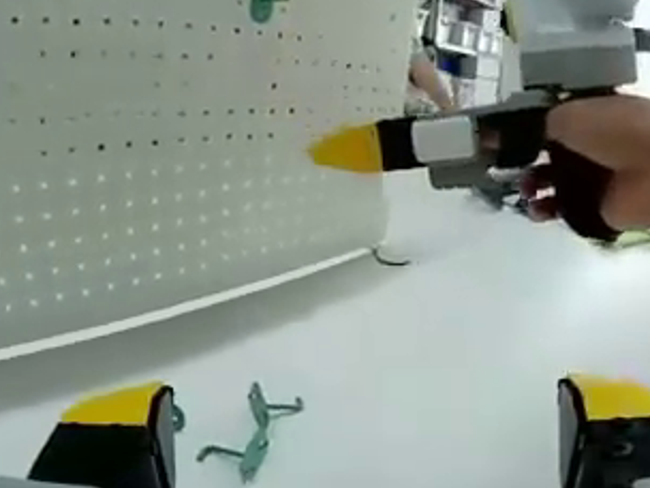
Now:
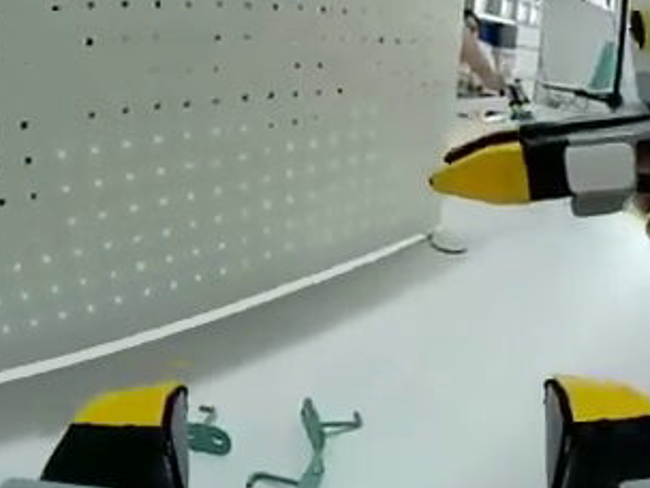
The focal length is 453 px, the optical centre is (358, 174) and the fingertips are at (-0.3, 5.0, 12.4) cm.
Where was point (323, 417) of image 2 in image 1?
[268, 400]
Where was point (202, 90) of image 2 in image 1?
[166, 104]
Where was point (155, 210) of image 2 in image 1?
[121, 211]
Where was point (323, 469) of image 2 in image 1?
[267, 444]
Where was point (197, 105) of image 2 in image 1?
[162, 117]
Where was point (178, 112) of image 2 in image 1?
[144, 123]
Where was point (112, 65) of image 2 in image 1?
[84, 77]
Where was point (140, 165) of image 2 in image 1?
[109, 169]
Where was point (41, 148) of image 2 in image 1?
[21, 148]
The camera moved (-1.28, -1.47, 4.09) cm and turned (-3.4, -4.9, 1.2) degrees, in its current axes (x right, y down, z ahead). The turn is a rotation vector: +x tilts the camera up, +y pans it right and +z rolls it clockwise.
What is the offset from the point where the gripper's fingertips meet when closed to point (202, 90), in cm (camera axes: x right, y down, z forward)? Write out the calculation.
Match in image 1: (166, 104)
Lens distortion: too large to triangulate
Depth by eye ≈ 33.6 cm
Right of the camera ≈ -12.2 cm
Down from the camera ≈ -6.6 cm
Offset = (right, down, depth) - fingertips = (-12.2, -6.6, 33.6) - (-0.3, 5.0, 12.4) = (-11.9, -11.6, 21.2) cm
Between the fingers? no
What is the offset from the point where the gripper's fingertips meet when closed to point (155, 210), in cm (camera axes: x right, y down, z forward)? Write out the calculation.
Match in image 1: (121, 211)
Lens distortion: too large to triangulate
Depth by eye ≈ 33.5 cm
Right of the camera ≈ -16.2 cm
Down from the camera ≈ 2.9 cm
Offset = (right, down, depth) - fingertips = (-16.2, 2.9, 33.5) - (-0.3, 5.0, 12.4) = (-15.9, -2.1, 21.1) cm
Between the fingers? no
